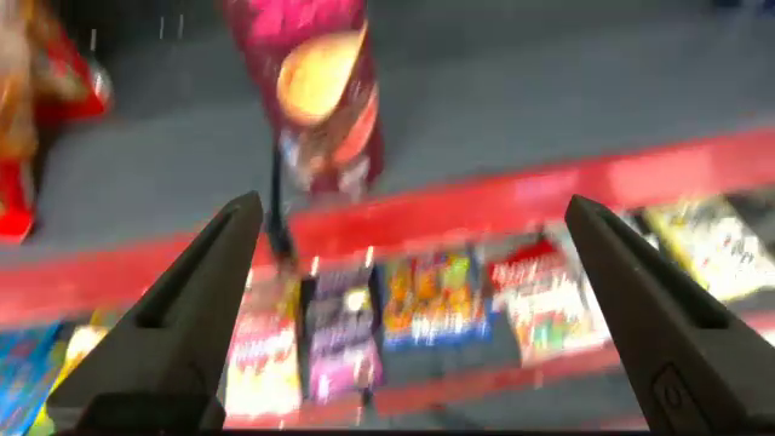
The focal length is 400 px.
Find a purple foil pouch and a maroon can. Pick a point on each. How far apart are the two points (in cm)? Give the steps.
Purple foil pouch: pixel (345, 371), depth ≈ 56.4 cm
Maroon can: pixel (303, 38), depth ≈ 16.4 cm
Gap across the image ≈ 28.8 cm
Depth gap = 56.4 - 16.4 = 40.0 cm
Distance = sqrt(gap across the image^2 + depth gap^2) = sqrt(28.8^2 + 40.0^2) = 49.3 cm
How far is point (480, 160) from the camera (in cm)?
25.0
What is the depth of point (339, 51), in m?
0.17
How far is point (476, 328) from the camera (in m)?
0.58
